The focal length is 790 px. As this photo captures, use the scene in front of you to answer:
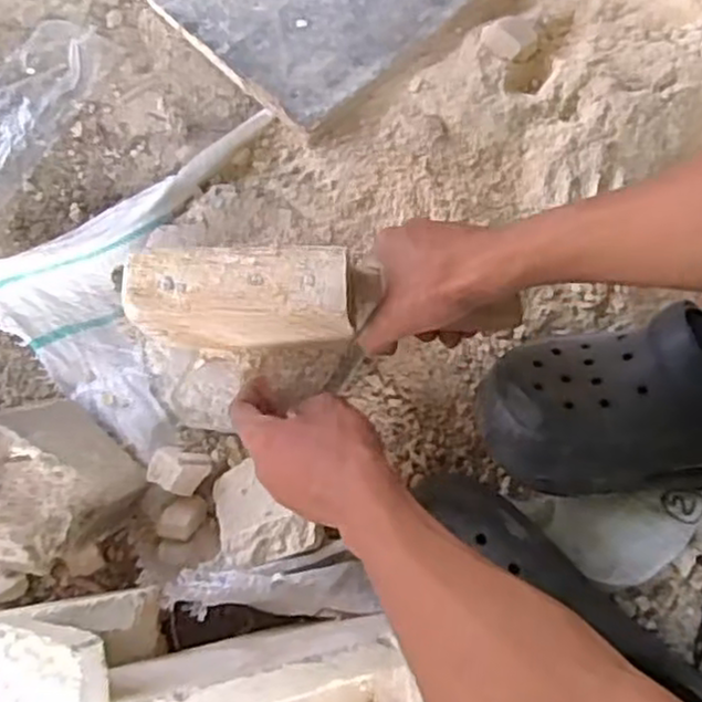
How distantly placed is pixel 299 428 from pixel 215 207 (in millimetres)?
222

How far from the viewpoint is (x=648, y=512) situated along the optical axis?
57.4 cm

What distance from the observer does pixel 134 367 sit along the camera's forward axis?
2.133 ft

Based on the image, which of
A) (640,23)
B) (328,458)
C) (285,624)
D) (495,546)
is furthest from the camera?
(640,23)

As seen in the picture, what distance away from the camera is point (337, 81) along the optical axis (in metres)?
0.672

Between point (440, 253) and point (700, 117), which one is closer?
point (440, 253)

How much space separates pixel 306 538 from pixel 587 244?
11.95 inches

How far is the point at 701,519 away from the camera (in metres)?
0.572

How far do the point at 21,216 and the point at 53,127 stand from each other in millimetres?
89

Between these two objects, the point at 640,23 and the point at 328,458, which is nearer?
the point at 328,458

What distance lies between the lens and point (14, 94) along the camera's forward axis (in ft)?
2.339

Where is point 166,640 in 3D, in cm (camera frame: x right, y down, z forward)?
(-13.1, 20.5, 57.8)

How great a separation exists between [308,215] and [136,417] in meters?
0.214

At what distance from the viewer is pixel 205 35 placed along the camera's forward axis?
2.321 ft

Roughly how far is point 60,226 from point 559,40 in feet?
1.568

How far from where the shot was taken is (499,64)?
0.671 m

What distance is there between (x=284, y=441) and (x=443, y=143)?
306 mm

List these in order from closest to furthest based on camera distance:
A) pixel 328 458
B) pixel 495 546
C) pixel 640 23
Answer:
1. pixel 328 458
2. pixel 495 546
3. pixel 640 23

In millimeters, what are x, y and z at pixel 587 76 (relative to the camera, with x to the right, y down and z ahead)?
(198, -230, 641)

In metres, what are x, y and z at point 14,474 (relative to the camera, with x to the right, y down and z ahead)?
(-0.233, 0.085, 0.557)

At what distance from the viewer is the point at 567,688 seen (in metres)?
0.276

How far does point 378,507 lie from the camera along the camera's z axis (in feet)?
1.346

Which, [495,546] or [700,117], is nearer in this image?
[495,546]
